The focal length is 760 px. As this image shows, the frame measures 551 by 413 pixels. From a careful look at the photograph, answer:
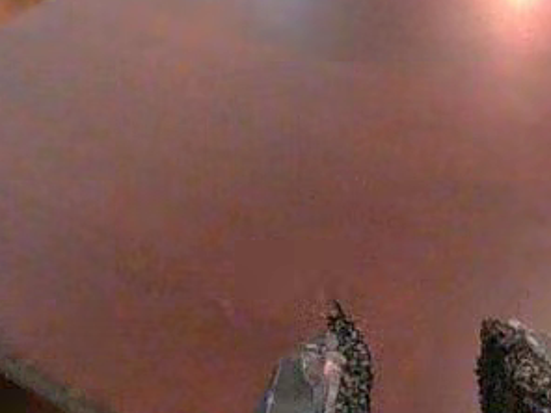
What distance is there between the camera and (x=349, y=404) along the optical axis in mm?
83

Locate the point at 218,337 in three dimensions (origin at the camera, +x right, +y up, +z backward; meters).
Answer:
(-0.015, -0.035, -0.201)

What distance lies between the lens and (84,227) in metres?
0.247

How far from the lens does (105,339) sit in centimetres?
20.9

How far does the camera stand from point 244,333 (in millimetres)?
200

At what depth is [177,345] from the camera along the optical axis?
202mm

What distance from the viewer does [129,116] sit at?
0.966 feet

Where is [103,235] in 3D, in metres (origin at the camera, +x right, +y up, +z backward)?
(-0.054, -0.009, -0.243)

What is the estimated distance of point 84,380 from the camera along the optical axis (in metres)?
0.198

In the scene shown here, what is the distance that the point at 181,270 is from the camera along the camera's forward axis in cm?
22.4

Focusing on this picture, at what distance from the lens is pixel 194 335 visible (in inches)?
8.01
